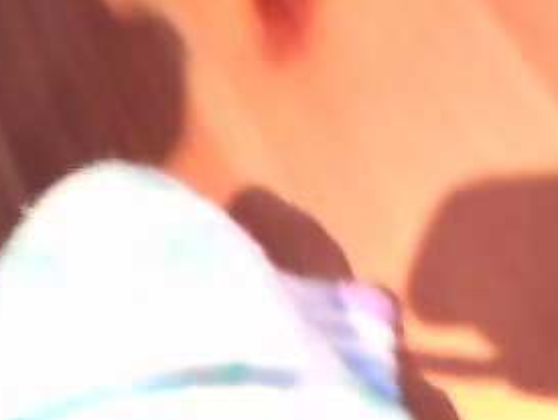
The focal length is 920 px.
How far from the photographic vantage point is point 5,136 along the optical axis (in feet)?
0.668

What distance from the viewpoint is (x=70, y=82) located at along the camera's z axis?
0.657 feet

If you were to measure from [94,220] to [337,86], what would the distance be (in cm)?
5.7

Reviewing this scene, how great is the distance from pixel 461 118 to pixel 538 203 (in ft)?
0.070

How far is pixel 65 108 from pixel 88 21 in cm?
1.9

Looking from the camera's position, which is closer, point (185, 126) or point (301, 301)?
point (301, 301)

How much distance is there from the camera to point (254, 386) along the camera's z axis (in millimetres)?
127

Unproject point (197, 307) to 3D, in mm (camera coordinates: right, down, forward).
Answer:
(-11, 14, 131)

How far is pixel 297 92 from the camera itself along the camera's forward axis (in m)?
0.176

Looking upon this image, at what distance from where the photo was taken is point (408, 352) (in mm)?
151

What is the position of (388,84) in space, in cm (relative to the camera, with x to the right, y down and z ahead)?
(2.0, -2.3, 16.7)

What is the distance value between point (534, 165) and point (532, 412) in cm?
4.1

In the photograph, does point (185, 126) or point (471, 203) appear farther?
point (185, 126)

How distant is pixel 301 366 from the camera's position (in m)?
0.128

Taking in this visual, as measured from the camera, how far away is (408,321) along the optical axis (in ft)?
0.500

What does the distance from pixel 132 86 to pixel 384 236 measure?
0.212ft

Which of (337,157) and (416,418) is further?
(337,157)

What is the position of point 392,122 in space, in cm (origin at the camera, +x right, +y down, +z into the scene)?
(2.0, -1.6, 16.5)

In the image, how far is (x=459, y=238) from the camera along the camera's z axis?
0.502ft

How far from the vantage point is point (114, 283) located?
133 millimetres
